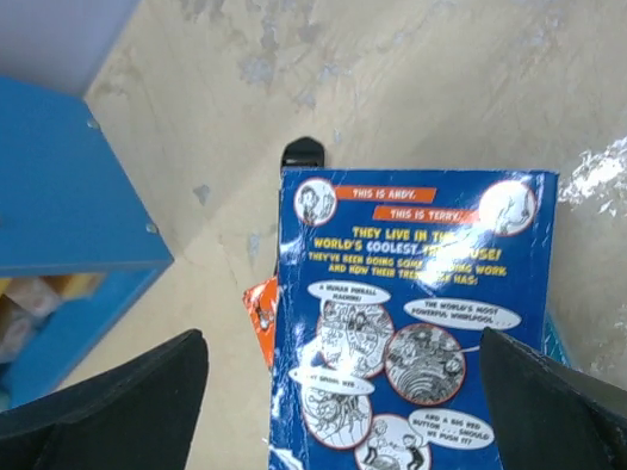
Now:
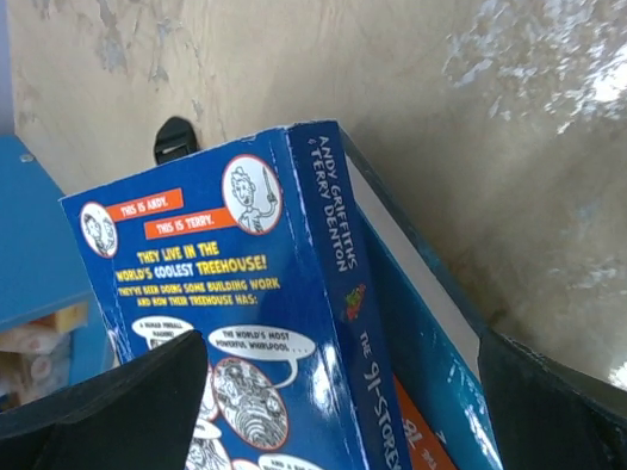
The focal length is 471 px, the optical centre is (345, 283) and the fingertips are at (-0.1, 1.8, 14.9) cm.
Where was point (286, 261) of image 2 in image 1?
[520, 258]
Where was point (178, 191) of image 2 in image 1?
[432, 190]
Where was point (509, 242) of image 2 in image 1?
[592, 296]
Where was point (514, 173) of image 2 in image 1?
[608, 251]
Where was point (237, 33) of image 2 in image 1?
[405, 97]
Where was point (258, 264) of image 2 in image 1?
[491, 255]
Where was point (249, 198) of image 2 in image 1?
[505, 209]
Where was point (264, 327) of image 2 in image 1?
[474, 302]
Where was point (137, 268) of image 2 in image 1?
[345, 239]
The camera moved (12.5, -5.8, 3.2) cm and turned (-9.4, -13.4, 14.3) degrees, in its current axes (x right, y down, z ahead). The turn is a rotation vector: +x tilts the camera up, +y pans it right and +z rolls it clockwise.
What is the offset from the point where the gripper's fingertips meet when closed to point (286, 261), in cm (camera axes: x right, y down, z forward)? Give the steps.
Same point in image 1: (520, 258)
Lens distortion: small
With the camera's turn undone = (520, 258) rotated by (9.4, 13.4, -14.3) degrees = (643, 106)
Disparity in x = 643 − 286 = 357 px
Pixels from centre = 643 − 345 = 298 px
Depth = (focal length × move right − pixels from centre × move ahead) / disparity = (471 × 12.5 − 298 × 3.2) / 357 = (5887.5 − 953.6) / 357 = 4933.9 / 357 = 13.8 cm
Right of the camera = (x − centre x) × depth / focal length = (286 − 345) × 13.8 / 471 = -1.7 cm
Down from the camera = (y − centre y) × depth / focal length = (261 − 283) × 13.8 / 471 = -0.6 cm
From the fingertips = (right, down, depth) − fingertips = (-1.7, -0.6, 13.8) − (-0.1, 1.8, 14.9) = (-1.6, -2.4, -1.1) cm
Between the fingers? no
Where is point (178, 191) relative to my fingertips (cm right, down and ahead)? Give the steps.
Same point in image 1: (432, 190)
Lens distortion: small
With the camera's turn undone = (432, 190) rotated by (9.4, 13.4, -14.3) degrees = (520, 61)
Disparity in x = 520 − 178 = 342 px
Pixels from centre = 520 − 345 = 175 px
Depth = (focal length × move right − pixels from centre × move ahead) / disparity = (471 × 12.5 − 175 × 3.2) / 342 = (5887.5 − 560) / 342 = 5327.5 / 342 = 15.6 cm
Right of the camera = (x − centre x) × depth / focal length = (178 − 345) × 15.6 / 471 = -5.5 cm
Down from the camera = (y − centre y) × depth / focal length = (191 − 283) × 15.6 / 471 = -3.0 cm
From the fingertips = (right, down, depth) − fingertips = (-5.5, -3.0, 15.6) − (-0.1, 1.8, 14.9) = (-5.4, -4.8, 0.7) cm
Between the fingers? no
